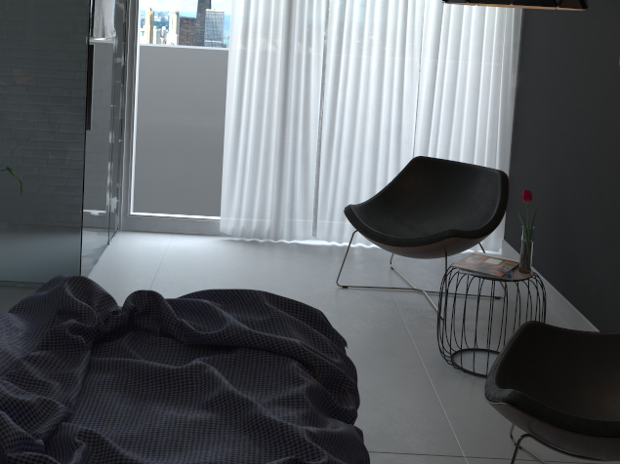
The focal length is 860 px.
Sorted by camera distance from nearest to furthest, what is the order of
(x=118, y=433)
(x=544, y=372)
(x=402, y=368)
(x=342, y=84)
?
1. (x=118, y=433)
2. (x=544, y=372)
3. (x=402, y=368)
4. (x=342, y=84)

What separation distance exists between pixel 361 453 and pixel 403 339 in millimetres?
1975

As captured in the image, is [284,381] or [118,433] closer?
[118,433]

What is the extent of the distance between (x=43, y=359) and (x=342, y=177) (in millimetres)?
3510

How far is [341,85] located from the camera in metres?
5.48

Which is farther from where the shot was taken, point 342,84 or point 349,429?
point 342,84

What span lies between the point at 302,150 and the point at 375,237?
3.88 feet

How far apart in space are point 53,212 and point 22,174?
245mm

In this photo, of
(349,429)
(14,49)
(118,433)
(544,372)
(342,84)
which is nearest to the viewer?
(118,433)

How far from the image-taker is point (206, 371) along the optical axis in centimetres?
225

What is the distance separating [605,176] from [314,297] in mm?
1584

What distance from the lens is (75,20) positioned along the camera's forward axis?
417 centimetres

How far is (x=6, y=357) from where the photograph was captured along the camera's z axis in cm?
229

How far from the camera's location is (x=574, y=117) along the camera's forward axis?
177 inches

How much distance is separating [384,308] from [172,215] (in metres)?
1.78

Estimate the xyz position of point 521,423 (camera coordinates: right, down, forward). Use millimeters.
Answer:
(599, 535, 2600)

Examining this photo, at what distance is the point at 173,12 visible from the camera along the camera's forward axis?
539 cm

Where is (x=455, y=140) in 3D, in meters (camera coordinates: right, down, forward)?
(0.94, -0.59, 5.58)

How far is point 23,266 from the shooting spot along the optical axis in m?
4.48

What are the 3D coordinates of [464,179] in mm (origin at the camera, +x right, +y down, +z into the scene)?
(881, -302, 4996)

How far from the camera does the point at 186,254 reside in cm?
525

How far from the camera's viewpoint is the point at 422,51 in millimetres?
5408
